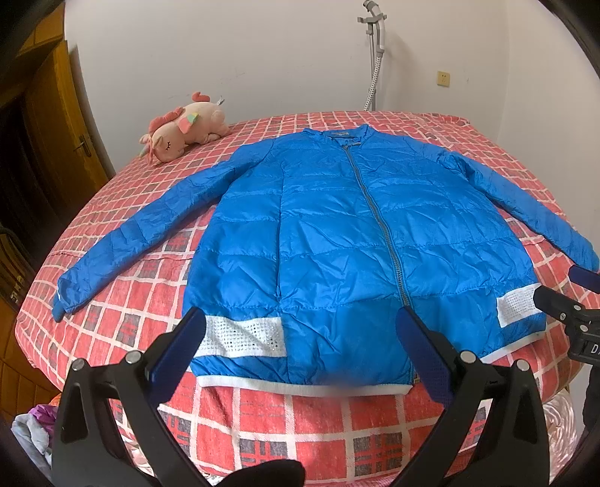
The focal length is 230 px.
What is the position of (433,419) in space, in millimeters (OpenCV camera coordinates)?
(112, 147, 130)

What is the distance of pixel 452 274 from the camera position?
0.692ft

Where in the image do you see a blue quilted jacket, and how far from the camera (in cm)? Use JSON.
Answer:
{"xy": [337, 231], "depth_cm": 26.5}

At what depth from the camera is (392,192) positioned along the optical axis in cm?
31.4

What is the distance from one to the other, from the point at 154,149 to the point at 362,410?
75.3 cm

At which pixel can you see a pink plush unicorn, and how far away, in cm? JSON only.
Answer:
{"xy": [183, 129], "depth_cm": 56.4}

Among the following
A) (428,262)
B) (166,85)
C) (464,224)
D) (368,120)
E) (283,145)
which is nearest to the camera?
(428,262)

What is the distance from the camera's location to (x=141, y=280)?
0.27 m

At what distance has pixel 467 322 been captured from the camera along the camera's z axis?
17.2cm

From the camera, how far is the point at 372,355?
6.54 inches

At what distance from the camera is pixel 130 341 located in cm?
20.5

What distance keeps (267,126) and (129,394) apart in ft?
2.62

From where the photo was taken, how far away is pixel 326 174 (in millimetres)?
384

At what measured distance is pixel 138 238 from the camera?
0.30 metres

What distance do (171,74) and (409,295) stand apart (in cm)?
152.0

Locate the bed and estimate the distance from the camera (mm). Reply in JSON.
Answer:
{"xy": [262, 423], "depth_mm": 149}

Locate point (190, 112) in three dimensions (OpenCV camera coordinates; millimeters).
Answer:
(-350, -422, 576)

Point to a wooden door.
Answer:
(49,124)

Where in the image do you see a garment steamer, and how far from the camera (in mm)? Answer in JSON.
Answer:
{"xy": [375, 56], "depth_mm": 737}

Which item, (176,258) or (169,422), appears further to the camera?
(176,258)

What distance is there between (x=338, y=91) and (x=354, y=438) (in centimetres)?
131.1

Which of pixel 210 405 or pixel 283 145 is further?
pixel 283 145
